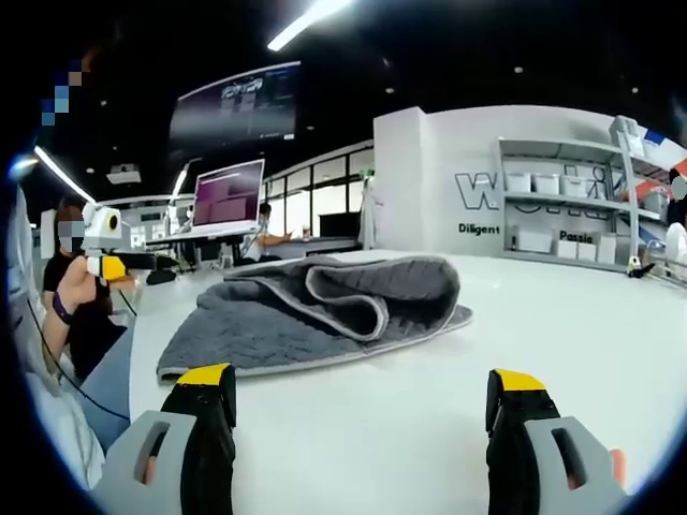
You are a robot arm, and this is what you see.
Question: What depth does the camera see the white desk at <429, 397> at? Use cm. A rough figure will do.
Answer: It's about 13 cm away.

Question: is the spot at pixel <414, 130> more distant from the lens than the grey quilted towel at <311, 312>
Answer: Yes

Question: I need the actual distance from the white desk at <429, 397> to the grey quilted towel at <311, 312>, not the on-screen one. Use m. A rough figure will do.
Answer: About 0.15 m, straight-line.

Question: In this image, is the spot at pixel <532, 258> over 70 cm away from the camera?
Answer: Yes

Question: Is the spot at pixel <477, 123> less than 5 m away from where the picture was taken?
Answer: Yes

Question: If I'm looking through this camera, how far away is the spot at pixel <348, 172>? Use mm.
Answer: The depth is 4055 mm.

